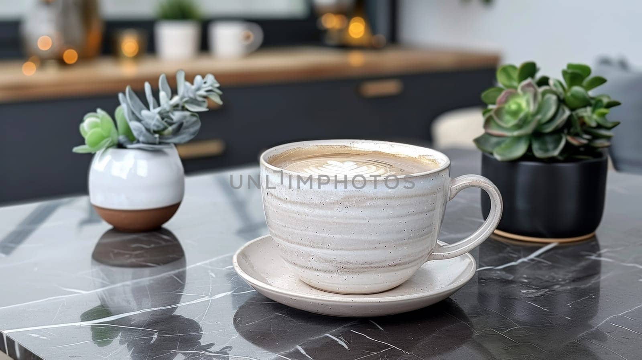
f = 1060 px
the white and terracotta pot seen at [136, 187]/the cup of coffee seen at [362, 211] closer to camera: The cup of coffee
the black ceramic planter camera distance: 30.8 inches
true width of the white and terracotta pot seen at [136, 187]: 2.9 inches
